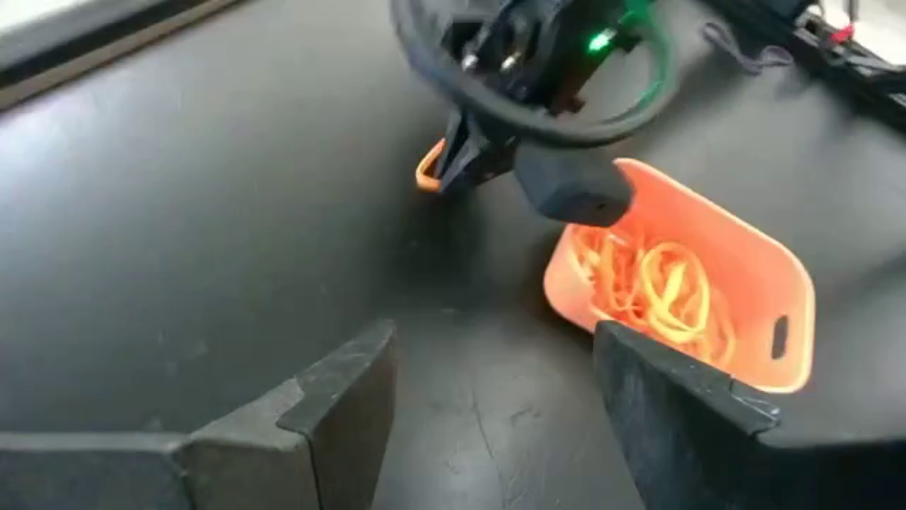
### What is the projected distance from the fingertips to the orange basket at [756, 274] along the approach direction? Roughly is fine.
19 cm

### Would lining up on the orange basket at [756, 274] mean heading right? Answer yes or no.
yes

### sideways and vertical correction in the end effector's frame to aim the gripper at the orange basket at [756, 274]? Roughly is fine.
19 cm right; 6 cm down

